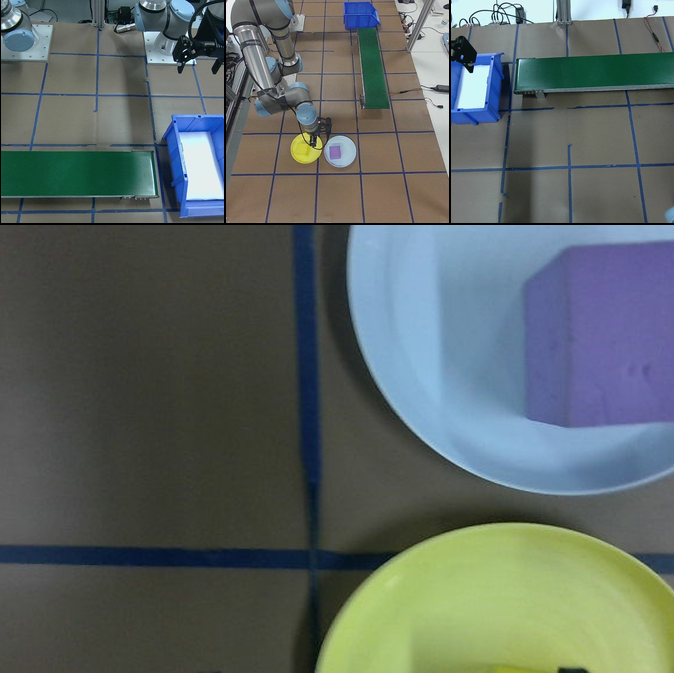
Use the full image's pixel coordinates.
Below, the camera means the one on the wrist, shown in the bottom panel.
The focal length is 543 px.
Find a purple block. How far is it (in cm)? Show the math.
Position in the image: (626, 333)
Opposite edges: (623, 245), (623, 423)
Apparent size = 423 - 245 = 178 px
True size ≈ 5.9 cm
Depth = focal length * true size / apparent size = 543 * 5.9 / 178 = 18.0 cm
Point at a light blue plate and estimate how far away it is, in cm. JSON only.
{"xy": [438, 358], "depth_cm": 24.9}
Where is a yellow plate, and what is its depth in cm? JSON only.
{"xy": [438, 602], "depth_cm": 26.5}
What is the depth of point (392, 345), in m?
0.25
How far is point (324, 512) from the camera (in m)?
0.27
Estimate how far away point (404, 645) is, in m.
0.27
